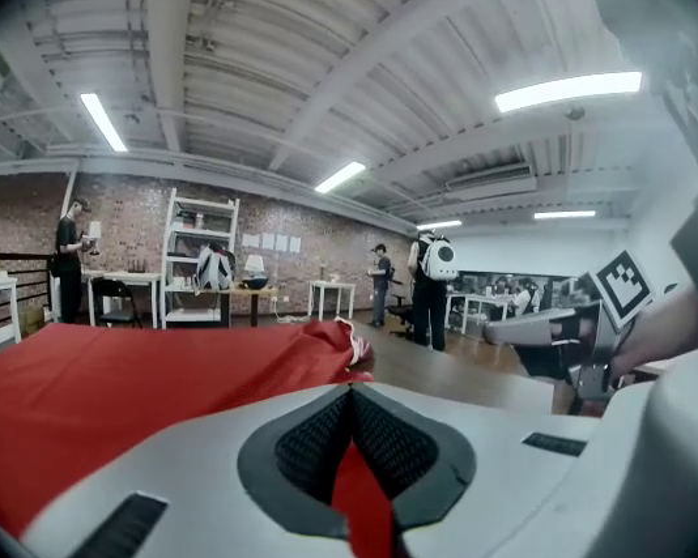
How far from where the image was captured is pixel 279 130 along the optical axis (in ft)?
7.82

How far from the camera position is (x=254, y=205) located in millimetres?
3411

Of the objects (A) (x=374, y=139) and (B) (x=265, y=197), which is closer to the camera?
(A) (x=374, y=139)

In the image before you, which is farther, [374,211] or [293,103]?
[374,211]

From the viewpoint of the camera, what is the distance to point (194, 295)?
2.89 meters

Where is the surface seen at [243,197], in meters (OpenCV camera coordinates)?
(-1.960, -1.511, 3.287)

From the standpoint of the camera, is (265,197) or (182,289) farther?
(265,197)

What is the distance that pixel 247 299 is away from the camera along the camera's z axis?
3.46 metres

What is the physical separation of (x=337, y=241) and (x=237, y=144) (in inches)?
110.56

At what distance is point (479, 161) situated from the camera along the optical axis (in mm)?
2542

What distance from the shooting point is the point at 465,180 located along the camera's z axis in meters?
2.87

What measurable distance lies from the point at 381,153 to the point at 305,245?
2296 mm

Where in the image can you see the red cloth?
[93,379]

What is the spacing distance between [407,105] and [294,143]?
151.9 centimetres

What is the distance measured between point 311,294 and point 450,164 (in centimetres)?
361.9

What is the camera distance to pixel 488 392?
1.083 ft

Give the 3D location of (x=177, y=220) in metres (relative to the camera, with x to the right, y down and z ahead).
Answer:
(-2.511, -0.862, 2.299)

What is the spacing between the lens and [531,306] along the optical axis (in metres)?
2.84
